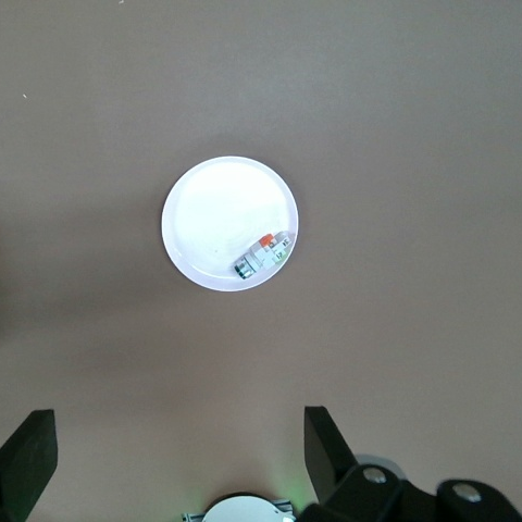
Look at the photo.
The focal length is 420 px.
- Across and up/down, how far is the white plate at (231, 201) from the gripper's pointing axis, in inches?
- 1.8 in right, 3.7 in up
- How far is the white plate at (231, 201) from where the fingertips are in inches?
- approx. 17.1 in
